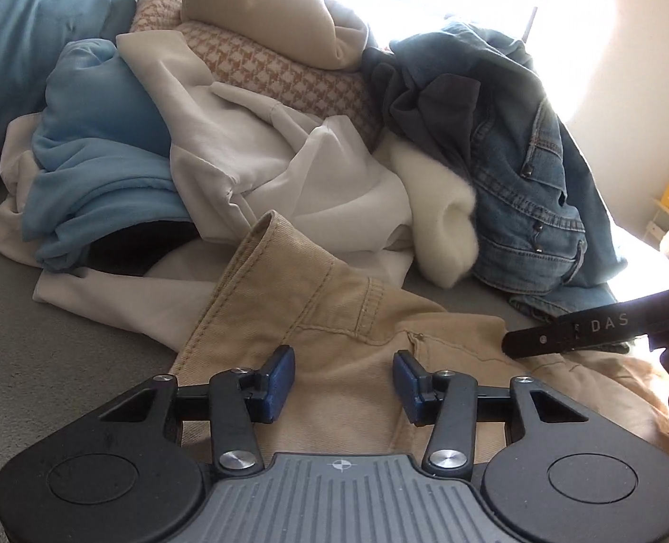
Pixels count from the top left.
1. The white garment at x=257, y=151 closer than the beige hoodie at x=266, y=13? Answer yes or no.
Yes.
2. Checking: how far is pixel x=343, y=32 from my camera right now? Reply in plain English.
Its depth is about 25.0 cm.
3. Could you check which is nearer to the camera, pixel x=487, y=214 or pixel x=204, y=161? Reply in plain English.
Pixel x=204, y=161, it seems.
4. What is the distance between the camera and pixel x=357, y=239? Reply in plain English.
It's 19.9 cm away.
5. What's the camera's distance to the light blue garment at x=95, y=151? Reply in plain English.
Roughly 14.8 cm from the viewpoint.
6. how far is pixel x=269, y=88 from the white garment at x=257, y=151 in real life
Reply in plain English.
My estimate is 9.9 cm.
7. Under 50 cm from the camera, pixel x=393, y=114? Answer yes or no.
Yes.
